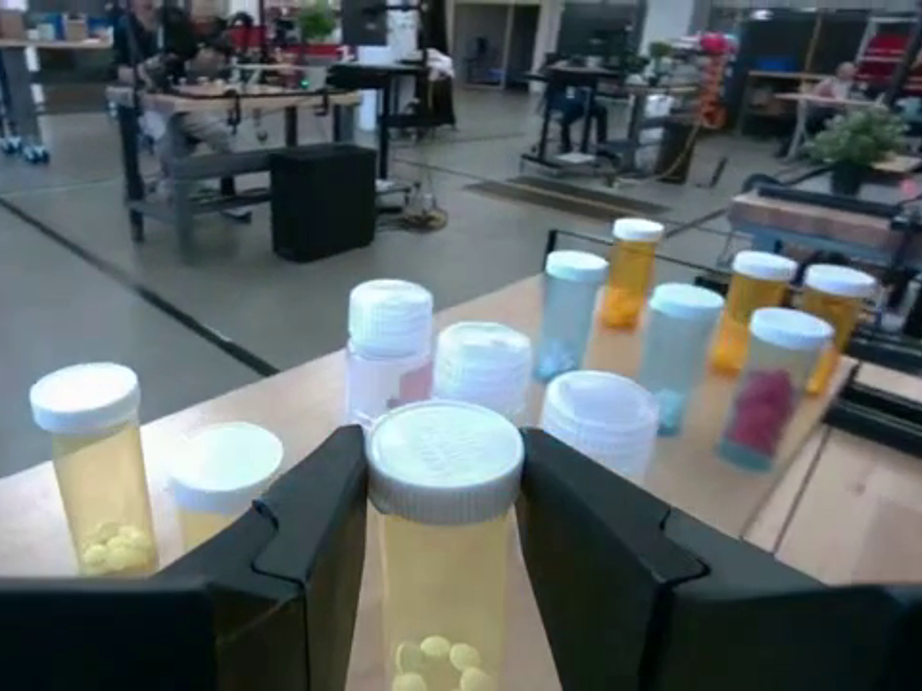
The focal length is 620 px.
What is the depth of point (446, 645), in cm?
11.3
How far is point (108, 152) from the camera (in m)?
4.967
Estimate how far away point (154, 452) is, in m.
0.246
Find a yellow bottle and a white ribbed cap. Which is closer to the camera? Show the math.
Yellow bottle: pixel (442, 442), depth ~ 10.6 cm
White ribbed cap: pixel (392, 304), depth ~ 22.9 cm
Depths: 10.6 < 22.9
Answer: yellow bottle
